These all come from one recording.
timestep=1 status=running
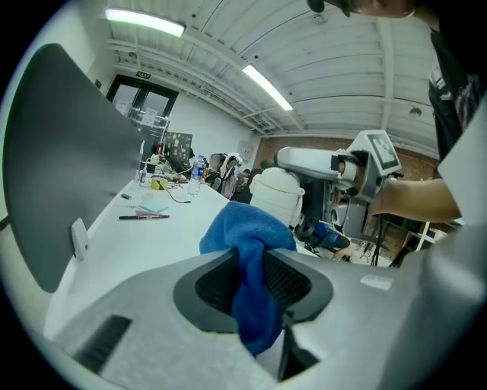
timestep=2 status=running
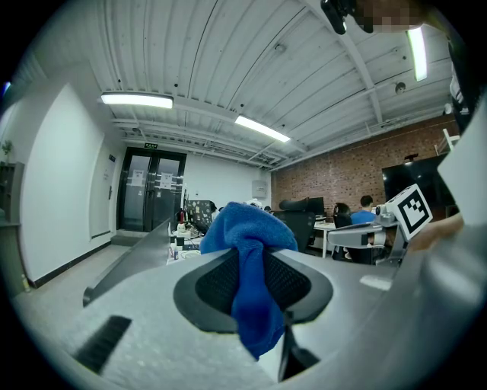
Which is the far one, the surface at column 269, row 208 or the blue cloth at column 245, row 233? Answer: surface at column 269, row 208
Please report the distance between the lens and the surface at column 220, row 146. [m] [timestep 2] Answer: 3.32
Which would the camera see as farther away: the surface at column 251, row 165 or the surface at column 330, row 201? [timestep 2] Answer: surface at column 251, row 165
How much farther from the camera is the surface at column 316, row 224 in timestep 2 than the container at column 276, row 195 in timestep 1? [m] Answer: 2.02
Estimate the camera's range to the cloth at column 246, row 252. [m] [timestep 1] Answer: 0.09
